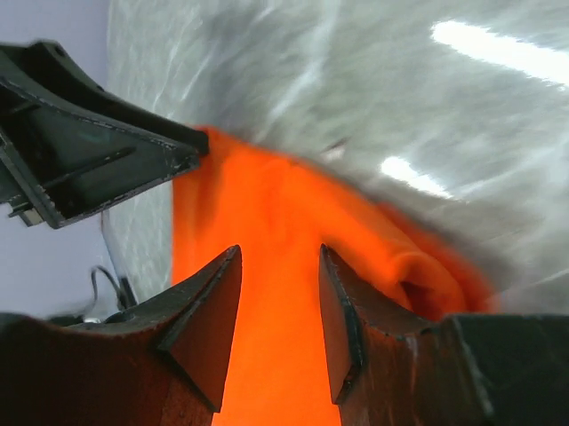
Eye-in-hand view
Looking through the camera, pixel (421, 90) is about 128 mm away.
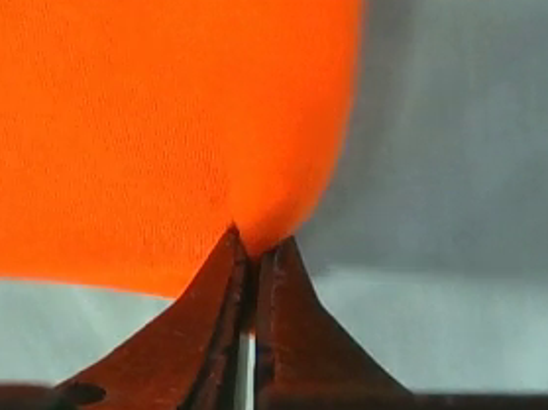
Looking through the camera, pixel (346, 44) is about 119 mm away.
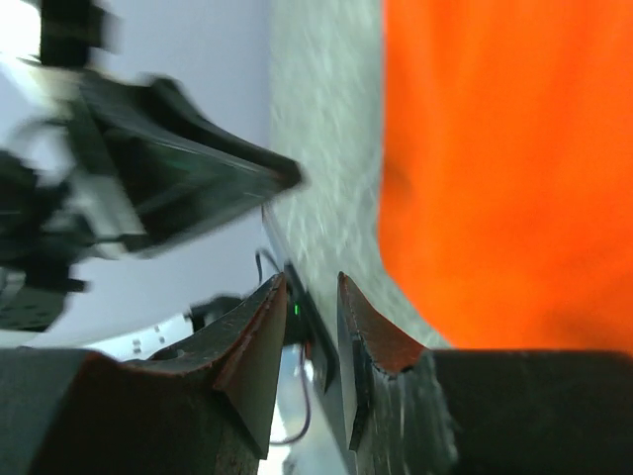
Looking through the camera, pixel (324, 39) is about 352 mm away.
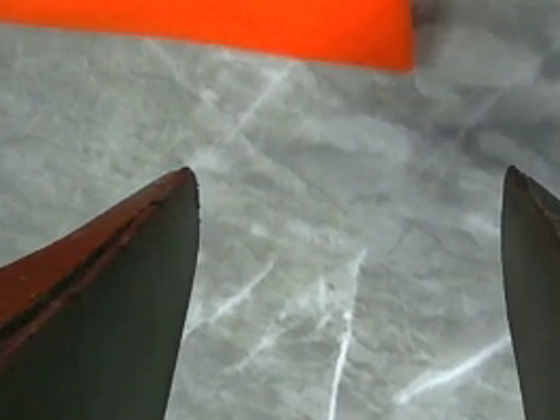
Looking through the camera, pixel (215, 5) is about 162 mm away.
